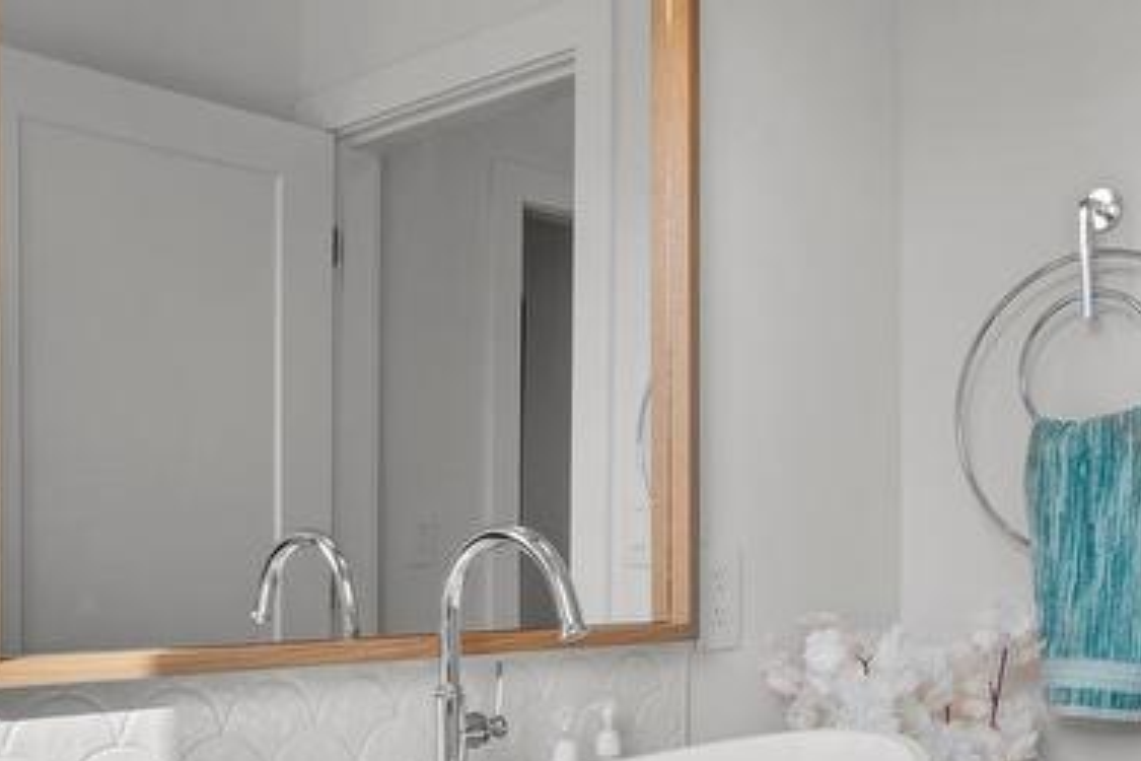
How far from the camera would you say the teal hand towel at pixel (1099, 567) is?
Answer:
235 cm
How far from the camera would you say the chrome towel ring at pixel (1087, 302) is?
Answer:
241 cm
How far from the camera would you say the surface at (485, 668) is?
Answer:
211 cm
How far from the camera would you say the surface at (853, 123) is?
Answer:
258 cm
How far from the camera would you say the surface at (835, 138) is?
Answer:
255 cm
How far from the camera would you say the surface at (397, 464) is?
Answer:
201 cm
